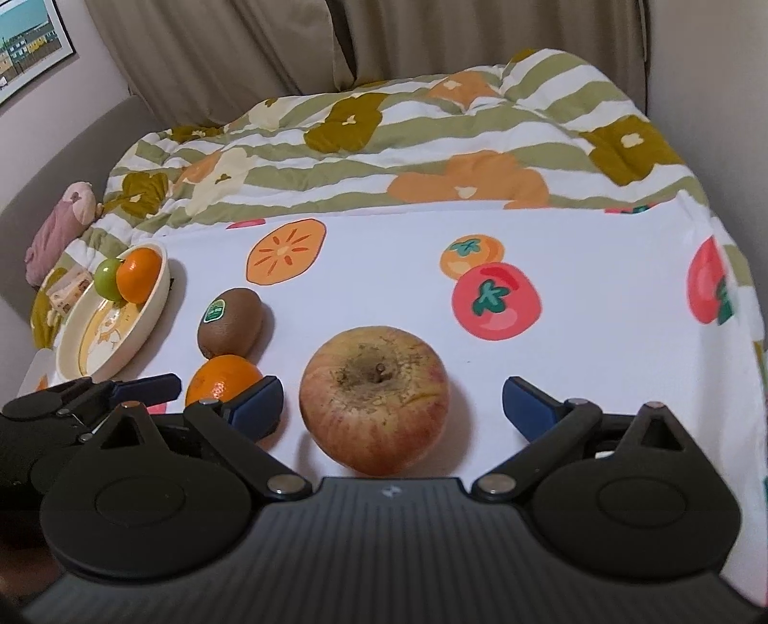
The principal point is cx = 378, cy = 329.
Q1. Output the position of the kiwi relative to the camera: x, y, z in millimetres, axes x right, y down, z forward.
A1. (-110, 20, 232)

Q2. What is the camera-relative position of the apple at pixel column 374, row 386, in millimetres, with the axes x right, y down, z forward?
A2. (-6, 38, 144)

